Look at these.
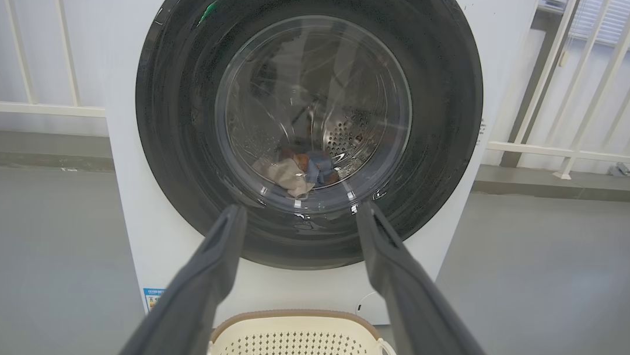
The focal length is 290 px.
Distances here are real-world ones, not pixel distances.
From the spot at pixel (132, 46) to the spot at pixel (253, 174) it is 238 mm.
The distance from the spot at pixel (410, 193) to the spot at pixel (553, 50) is 1061 mm.
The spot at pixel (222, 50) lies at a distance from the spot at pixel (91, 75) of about 907 mm.
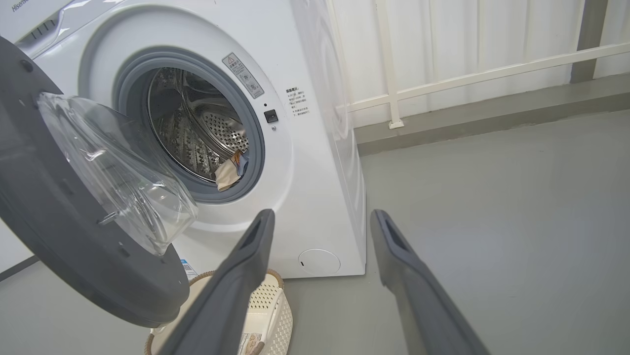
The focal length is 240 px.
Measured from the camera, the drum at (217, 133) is 769 mm away.
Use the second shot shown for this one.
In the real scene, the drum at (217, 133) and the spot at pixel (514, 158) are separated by 1038 mm, point to point.
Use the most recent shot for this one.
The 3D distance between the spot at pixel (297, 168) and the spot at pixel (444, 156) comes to 776 mm.
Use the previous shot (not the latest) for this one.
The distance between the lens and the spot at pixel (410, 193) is 444 mm.
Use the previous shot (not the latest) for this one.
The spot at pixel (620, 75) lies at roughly 1060 mm from the camera.
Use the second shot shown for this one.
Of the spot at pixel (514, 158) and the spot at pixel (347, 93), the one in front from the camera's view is the spot at pixel (514, 158).
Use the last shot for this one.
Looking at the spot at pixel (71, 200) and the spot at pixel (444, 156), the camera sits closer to the spot at pixel (71, 200).
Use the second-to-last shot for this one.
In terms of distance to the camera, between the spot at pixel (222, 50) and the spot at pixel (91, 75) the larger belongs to the spot at pixel (91, 75).
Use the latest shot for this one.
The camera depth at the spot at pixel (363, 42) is 1024 mm.
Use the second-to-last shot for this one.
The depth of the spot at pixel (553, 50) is 1011 mm.
